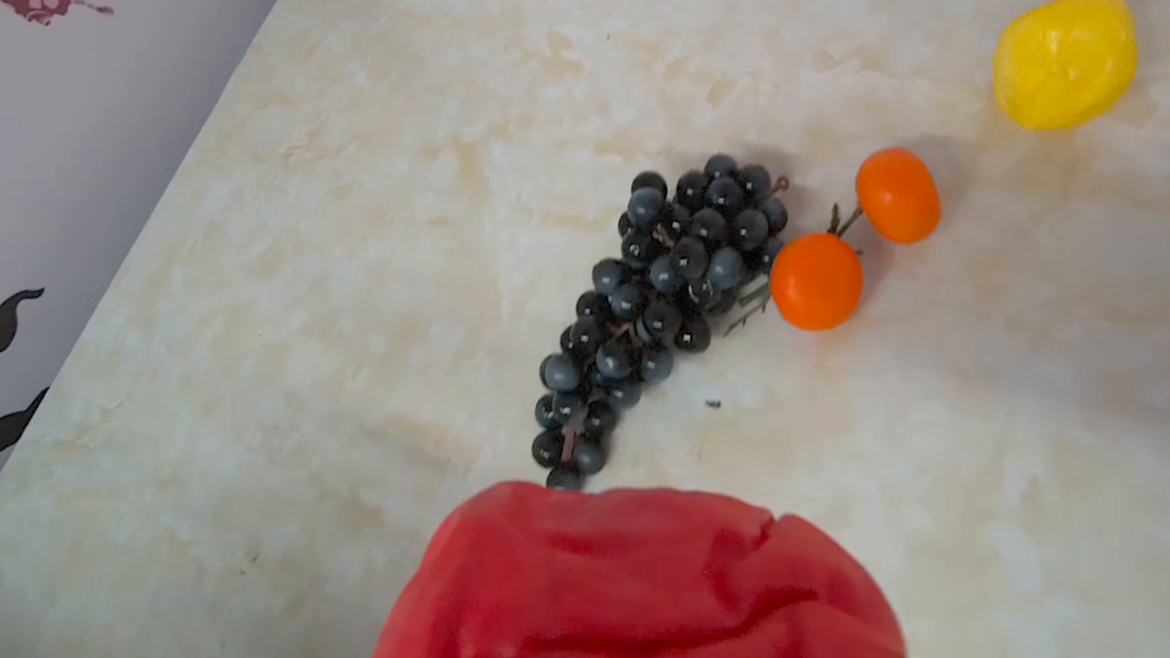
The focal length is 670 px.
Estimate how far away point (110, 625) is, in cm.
42.7
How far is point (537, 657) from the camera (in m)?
0.07
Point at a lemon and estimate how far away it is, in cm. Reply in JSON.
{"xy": [1065, 53], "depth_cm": 28.4}
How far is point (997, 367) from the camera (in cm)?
29.3
